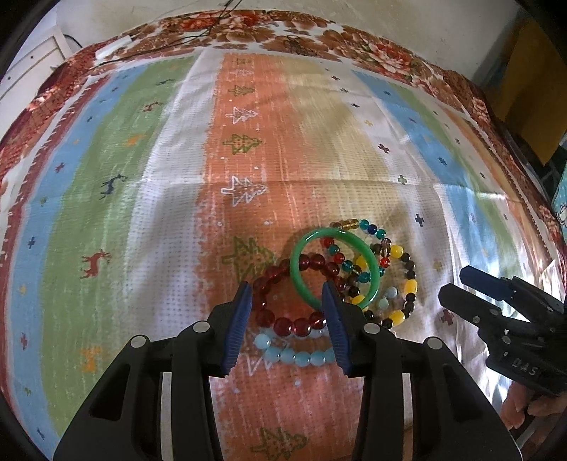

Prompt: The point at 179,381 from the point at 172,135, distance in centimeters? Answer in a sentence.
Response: The distance of the point at 179,381 from the point at 172,135 is about 25.6 cm.

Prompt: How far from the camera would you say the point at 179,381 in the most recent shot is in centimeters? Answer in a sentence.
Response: The point at 179,381 in the most recent shot sits 4.7 cm from the camera.

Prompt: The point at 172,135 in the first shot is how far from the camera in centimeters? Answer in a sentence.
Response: Judging by eye, the point at 172,135 in the first shot is 21.5 cm from the camera.

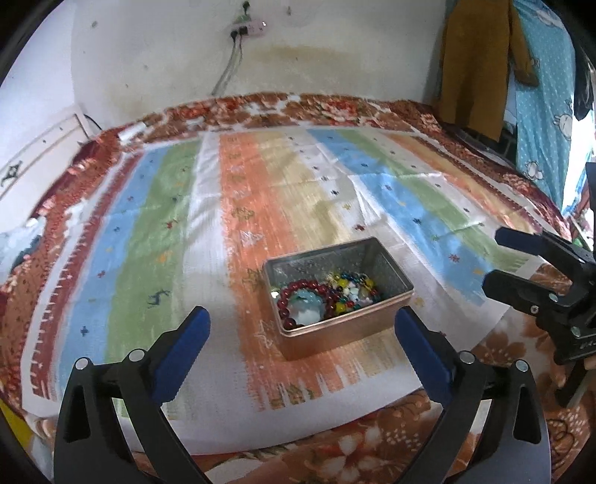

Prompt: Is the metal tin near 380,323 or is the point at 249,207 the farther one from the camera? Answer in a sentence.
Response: Looking at the metal tin near 380,323 and the point at 249,207, the one further back is the point at 249,207.

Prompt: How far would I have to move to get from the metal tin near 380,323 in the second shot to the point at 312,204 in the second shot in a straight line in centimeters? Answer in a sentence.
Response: As the crow flies, the metal tin near 380,323 in the second shot to the point at 312,204 in the second shot is 27.2 cm.

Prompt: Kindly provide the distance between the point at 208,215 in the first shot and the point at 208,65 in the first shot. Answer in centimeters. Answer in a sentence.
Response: The point at 208,65 in the first shot lies at a distance from the point at 208,215 in the first shot of about 36.3 cm.

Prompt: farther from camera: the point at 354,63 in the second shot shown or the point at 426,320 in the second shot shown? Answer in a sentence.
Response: Of the point at 354,63 in the second shot shown and the point at 426,320 in the second shot shown, the one sitting further away is the point at 354,63 in the second shot shown.

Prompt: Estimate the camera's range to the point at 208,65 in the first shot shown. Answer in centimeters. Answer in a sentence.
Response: Seen from the camera, the point at 208,65 in the first shot shown lies at a depth of 31.7 cm.

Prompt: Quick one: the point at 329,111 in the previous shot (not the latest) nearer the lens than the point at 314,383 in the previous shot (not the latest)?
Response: No

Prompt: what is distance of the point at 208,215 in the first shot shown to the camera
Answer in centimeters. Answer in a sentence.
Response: Seen from the camera, the point at 208,215 in the first shot shown lies at a depth of 17.7 cm.

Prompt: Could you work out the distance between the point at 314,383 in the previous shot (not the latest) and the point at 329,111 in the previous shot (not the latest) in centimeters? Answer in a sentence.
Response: The actual distance between the point at 314,383 in the previous shot (not the latest) and the point at 329,111 in the previous shot (not the latest) is close to 33.7 cm.

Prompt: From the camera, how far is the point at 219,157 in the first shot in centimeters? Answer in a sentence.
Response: The distance between the lens and the point at 219,157 in the first shot is 21.1 cm.

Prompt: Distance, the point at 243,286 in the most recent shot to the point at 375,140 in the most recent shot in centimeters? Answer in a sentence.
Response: The estimated distance from the point at 375,140 in the most recent shot to the point at 243,286 in the most recent shot is 75.4 cm.

